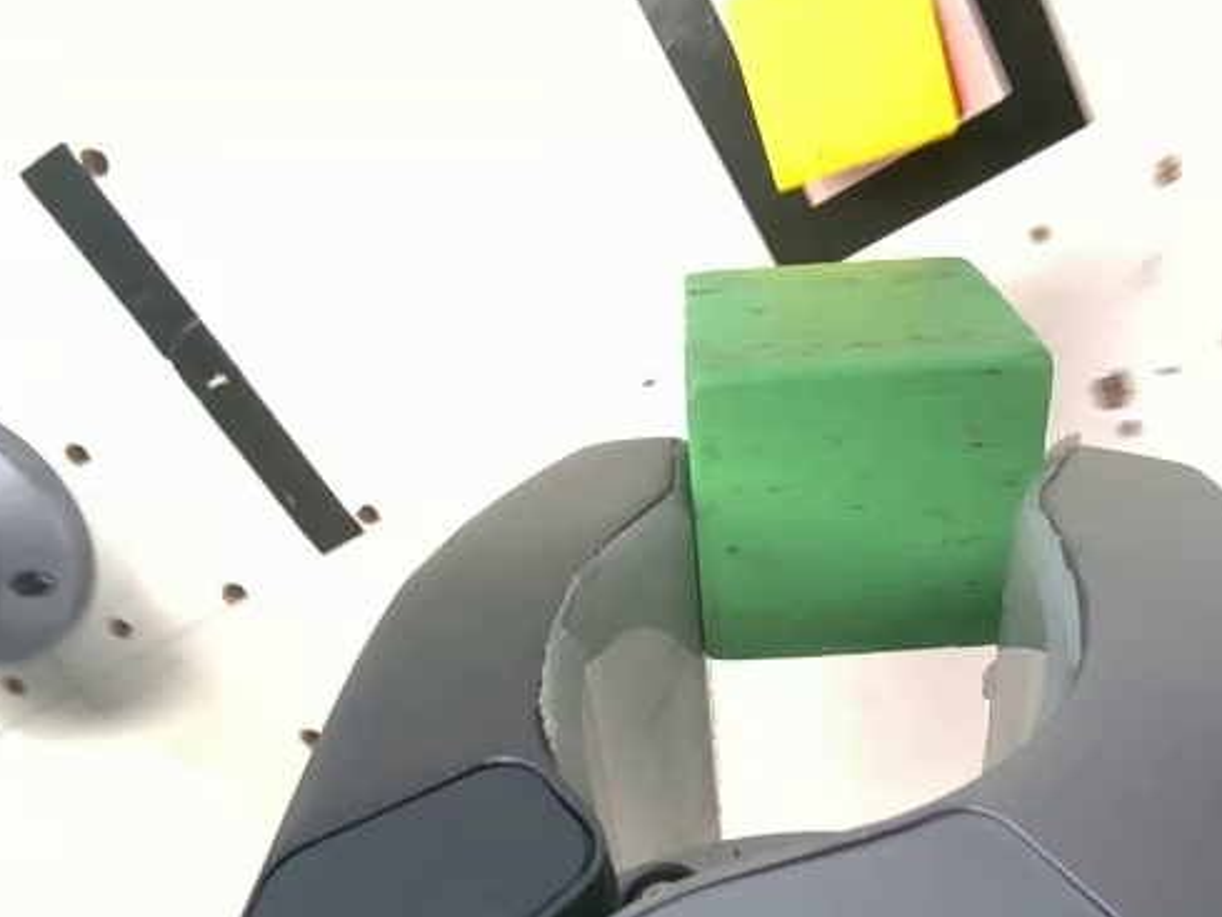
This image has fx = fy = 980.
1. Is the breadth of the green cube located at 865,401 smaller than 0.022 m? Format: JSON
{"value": false}
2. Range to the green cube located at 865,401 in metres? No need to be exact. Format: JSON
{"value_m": 0.10}
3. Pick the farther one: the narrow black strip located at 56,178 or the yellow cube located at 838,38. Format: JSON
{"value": "narrow black strip"}
